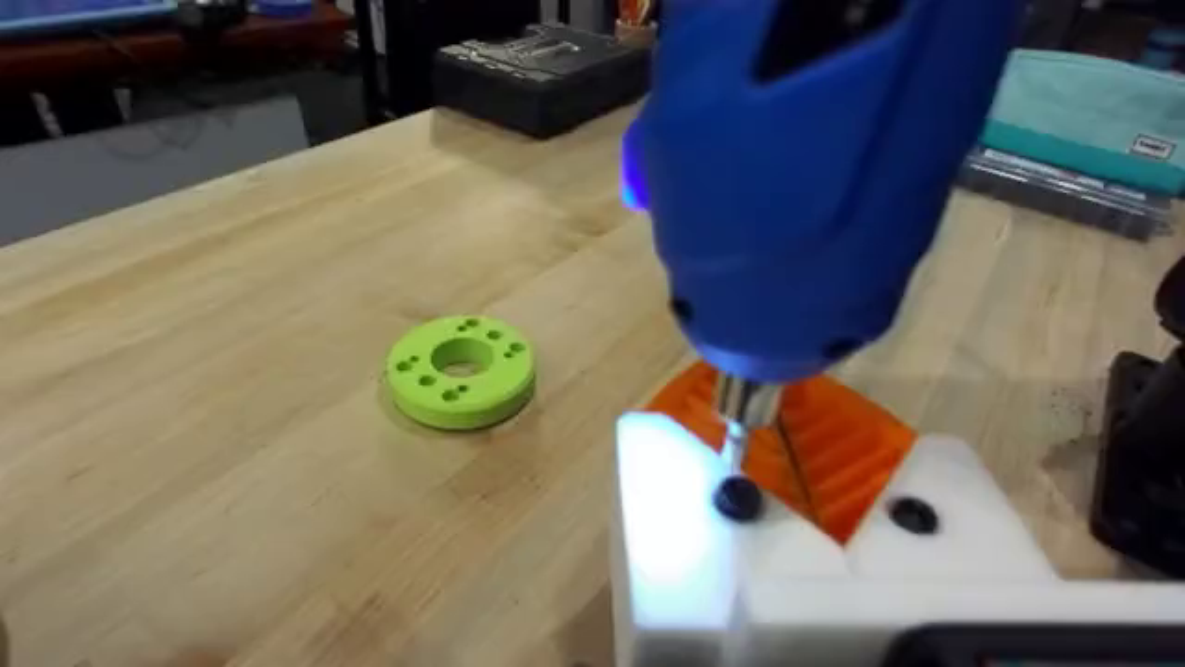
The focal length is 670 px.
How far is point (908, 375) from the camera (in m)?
0.462
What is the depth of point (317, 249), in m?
0.529
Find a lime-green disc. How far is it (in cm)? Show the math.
Pixel: (463, 358)
Endpoints: (386, 373), (534, 373)
Apparent size = 534 - 386 = 148 px
Actual size ≈ 8.6 cm
Distance from the camera = focal length * actual size / apparent size = 670 * 8.6 / 148 = 38.9 cm
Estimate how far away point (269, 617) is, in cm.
29.4
